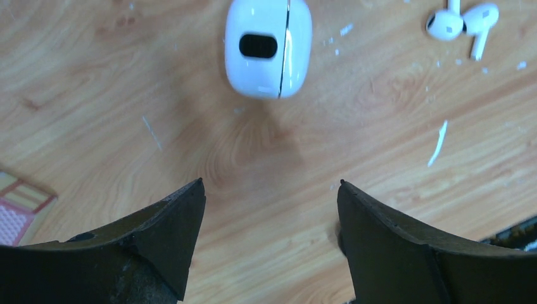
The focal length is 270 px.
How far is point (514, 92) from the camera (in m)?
0.188
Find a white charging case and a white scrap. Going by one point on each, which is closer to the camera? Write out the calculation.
White charging case: pixel (268, 47), depth ~ 13.5 cm
White scrap: pixel (439, 142), depth ~ 19.6 cm
Comparison: 13.5 < 19.6
Answer: white charging case
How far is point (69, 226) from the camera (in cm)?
18.5
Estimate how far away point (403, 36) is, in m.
0.165
